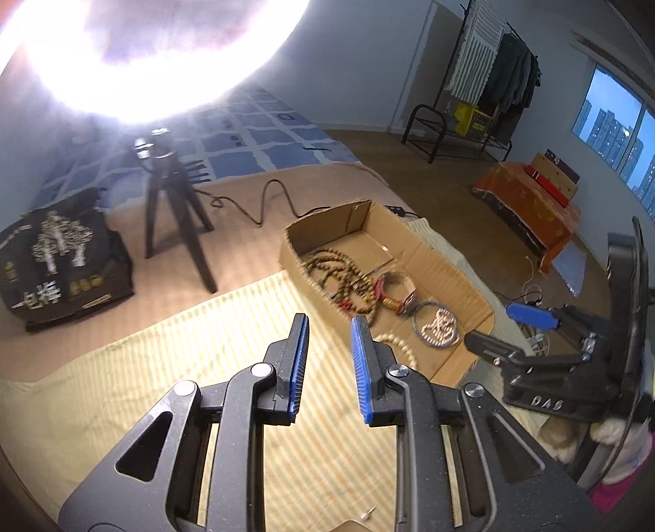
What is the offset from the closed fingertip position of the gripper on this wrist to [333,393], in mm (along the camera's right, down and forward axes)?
(6, 108, 110)

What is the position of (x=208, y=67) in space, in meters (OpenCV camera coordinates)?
(-0.109, -0.174, 0.162)

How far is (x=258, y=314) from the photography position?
0.29m

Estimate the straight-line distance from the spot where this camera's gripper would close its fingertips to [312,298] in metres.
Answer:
0.16

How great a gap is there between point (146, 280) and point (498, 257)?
1.34 m

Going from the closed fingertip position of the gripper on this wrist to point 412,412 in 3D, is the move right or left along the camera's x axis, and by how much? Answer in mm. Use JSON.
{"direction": "right", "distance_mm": 24}

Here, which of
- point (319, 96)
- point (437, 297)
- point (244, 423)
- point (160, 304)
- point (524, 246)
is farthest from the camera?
point (319, 96)

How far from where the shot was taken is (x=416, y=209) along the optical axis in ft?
3.79

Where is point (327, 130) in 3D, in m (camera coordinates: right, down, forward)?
(-0.003, -0.918, 1.658)

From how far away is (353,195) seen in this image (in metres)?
0.51

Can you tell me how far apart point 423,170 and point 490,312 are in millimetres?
1459

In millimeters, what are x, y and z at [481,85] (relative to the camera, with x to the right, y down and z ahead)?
(1235, -1391, 1394)

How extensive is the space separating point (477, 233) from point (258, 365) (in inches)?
52.92

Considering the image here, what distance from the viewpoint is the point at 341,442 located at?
204mm

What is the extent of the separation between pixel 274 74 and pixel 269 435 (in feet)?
5.40

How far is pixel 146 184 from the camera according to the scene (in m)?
0.43

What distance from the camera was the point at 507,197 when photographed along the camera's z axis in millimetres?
1264

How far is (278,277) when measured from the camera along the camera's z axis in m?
0.33

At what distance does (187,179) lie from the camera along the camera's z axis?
0.26 m

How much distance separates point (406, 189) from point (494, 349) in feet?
4.08

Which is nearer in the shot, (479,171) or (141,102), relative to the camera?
(141,102)

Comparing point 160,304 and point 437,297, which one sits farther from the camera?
point 437,297

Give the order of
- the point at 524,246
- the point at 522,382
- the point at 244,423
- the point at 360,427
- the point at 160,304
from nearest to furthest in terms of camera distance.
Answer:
the point at 244,423
the point at 522,382
the point at 360,427
the point at 160,304
the point at 524,246

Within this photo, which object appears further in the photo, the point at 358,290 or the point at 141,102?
the point at 358,290

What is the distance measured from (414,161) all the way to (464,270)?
1.41 meters

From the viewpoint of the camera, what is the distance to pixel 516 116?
1557mm

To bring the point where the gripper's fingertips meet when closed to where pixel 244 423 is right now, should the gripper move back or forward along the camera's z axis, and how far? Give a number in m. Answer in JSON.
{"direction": "back", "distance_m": 0.077}
